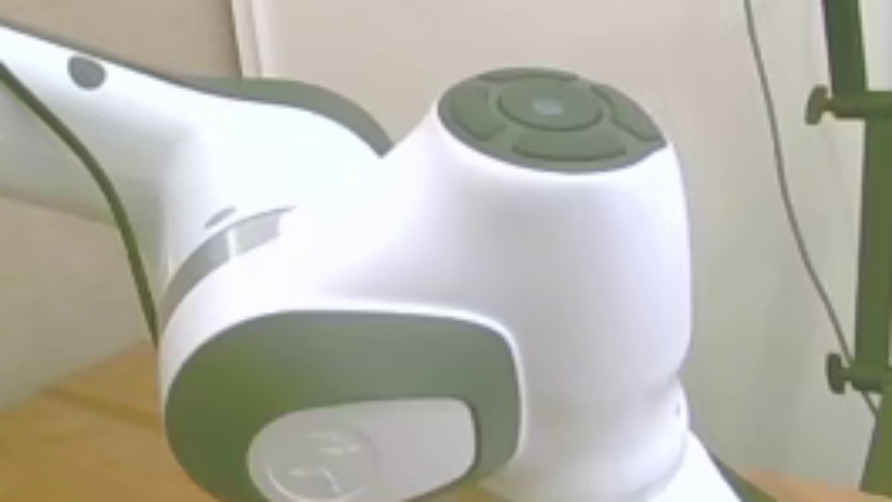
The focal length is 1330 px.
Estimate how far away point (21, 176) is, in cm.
47.2
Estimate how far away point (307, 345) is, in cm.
38.6
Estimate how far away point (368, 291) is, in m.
0.393
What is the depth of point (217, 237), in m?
0.428
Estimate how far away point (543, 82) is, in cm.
41.6
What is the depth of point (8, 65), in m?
0.450
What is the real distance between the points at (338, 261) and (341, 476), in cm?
6.6
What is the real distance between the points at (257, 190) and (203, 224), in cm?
2.1
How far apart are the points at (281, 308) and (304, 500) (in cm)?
6.3
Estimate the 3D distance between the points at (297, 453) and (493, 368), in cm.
6.4
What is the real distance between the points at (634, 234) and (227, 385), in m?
0.128
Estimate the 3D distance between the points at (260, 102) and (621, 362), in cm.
16.6
